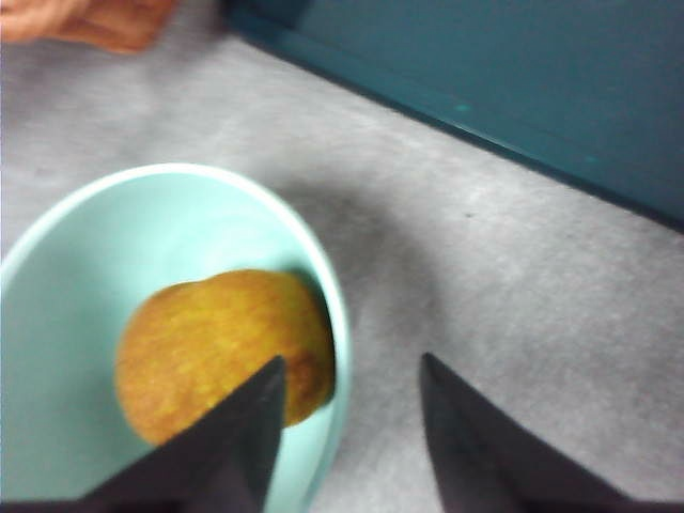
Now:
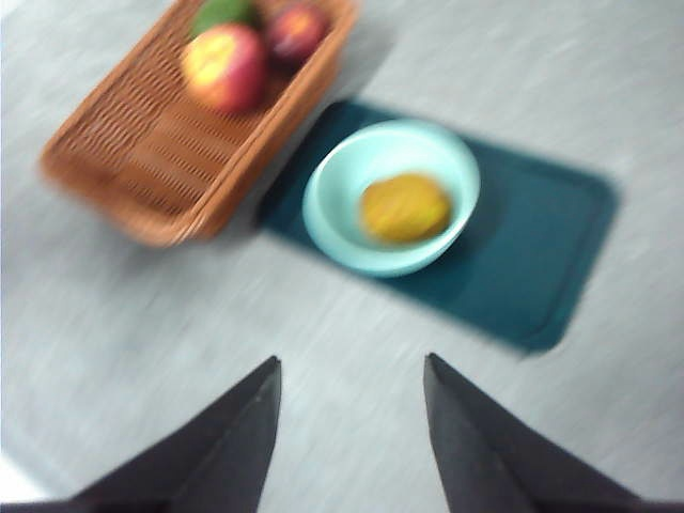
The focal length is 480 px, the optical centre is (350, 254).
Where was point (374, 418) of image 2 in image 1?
hidden
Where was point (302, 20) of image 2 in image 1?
out of view
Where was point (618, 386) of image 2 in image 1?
out of view
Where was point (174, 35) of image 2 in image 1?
out of view
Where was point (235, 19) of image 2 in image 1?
out of view
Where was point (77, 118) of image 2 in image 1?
out of view
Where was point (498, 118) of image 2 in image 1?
out of view
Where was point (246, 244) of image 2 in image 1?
[199, 63]
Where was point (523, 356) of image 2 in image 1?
out of view
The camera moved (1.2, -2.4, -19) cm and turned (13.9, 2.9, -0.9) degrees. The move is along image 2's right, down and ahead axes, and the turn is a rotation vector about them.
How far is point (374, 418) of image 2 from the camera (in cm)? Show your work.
Same point in image 1: hidden, so can't triangulate
Depth ≈ 33.9 cm
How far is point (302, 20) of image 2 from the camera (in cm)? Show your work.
Same point in image 1: out of view, so can't triangulate
Depth ≈ 43.1 cm
